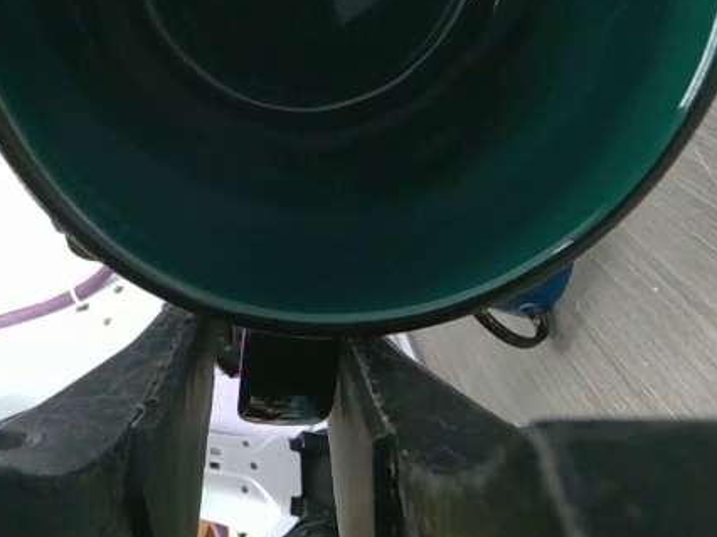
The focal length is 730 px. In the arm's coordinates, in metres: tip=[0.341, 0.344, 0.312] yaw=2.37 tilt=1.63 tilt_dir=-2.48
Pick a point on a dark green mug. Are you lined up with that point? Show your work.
Dark green mug: at (347, 26)
Going straight down, the gripper lands: right of the image
Offset right in the image ≈ 0.047 m, after correcting for the viewing angle (in raw pixels, the point is left of the landing spot)
Offset up in the image ≈ 0.035 m
Image right, in the arm's axes = (cos(yaw), sin(yaw)) = (cos(2.37), sin(2.37)) = (-0.717, 0.697)
Image up, in the arm's axes = (-sin(yaw), cos(yaw)) = (-0.697, -0.717)
Move = offset right · image right + offset up · image up = 0.047 · (-0.717, 0.697) + 0.035 · (-0.697, -0.717) = (-0.058, 0.008) m
Goal = tip + move = (0.341, 0.344) + (-0.058, 0.008) = (0.283, 0.352) m
Distance to move = √((-0.058)² + 0.008²) = 0.059 m
Lined up (within 0.02 m)? 0.059 ≥ 0.02, so no
